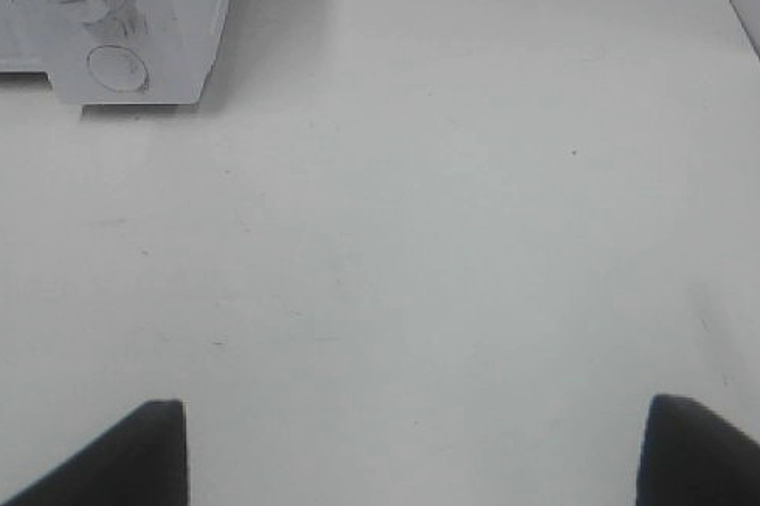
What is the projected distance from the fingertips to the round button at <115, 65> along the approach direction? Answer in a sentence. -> The gripper's remaining advance to be level with the round button at <115, 65> is 40.2 cm.
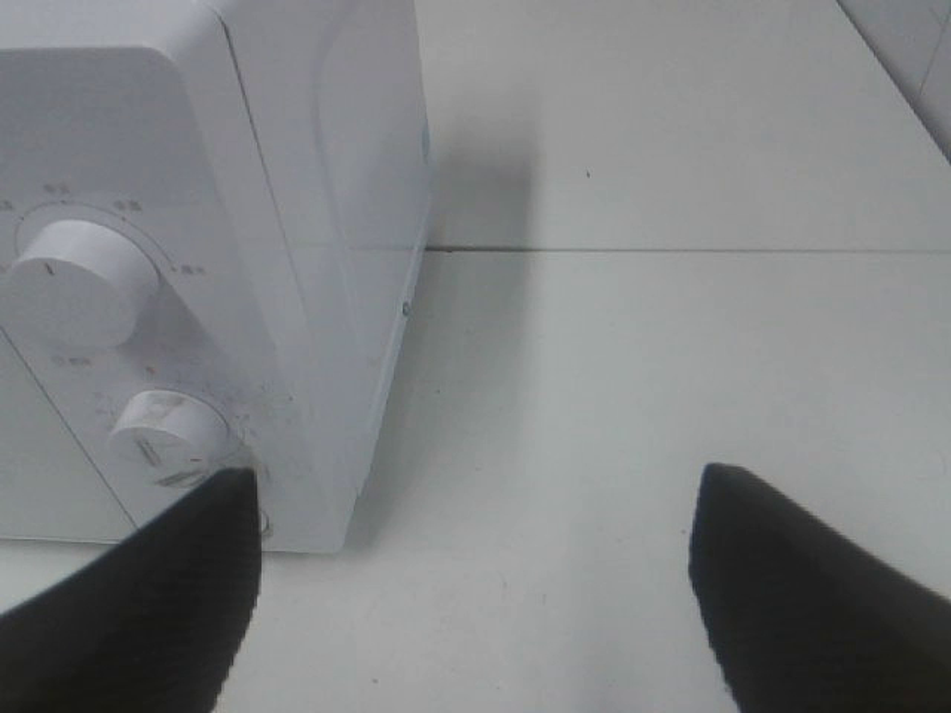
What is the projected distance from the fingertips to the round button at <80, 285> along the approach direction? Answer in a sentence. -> The gripper's remaining advance to be level with the round button at <80, 285> is 10.2 cm.
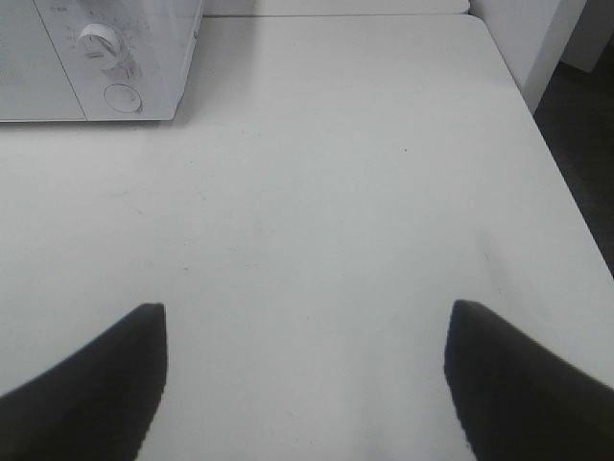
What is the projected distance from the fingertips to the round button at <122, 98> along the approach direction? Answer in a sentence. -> The gripper's remaining advance to be level with the round button at <122, 98> is 40.3 cm.
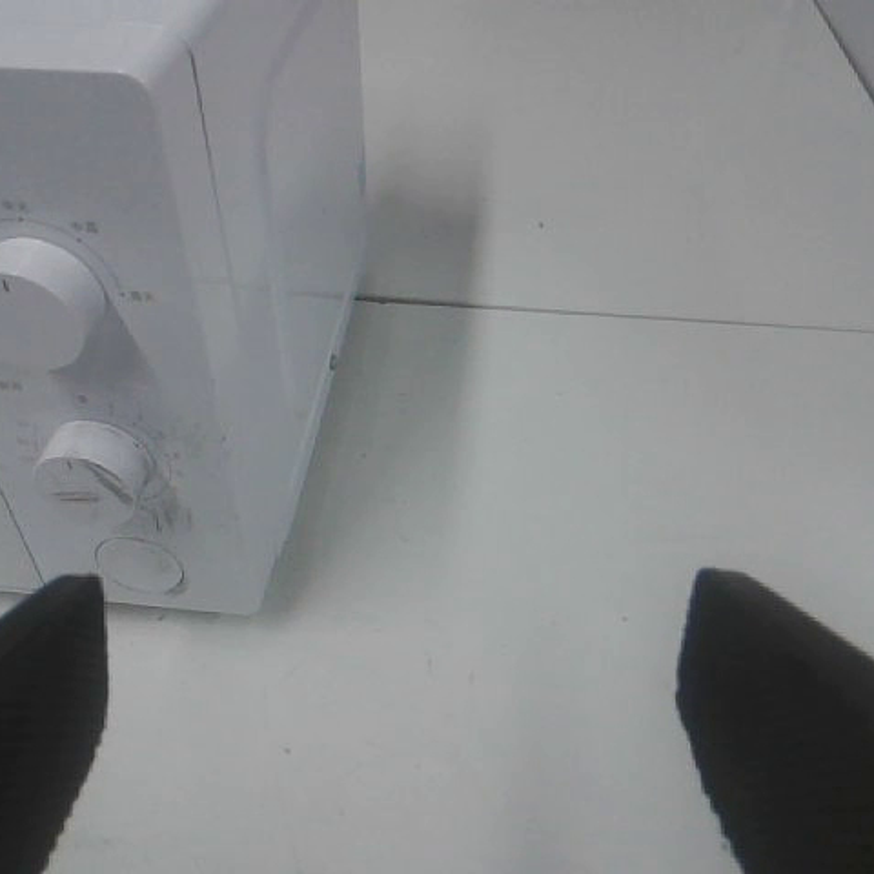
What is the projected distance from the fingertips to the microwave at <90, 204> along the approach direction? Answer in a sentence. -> The gripper's remaining advance to be level with the microwave at <90, 204> is 15.5 cm.
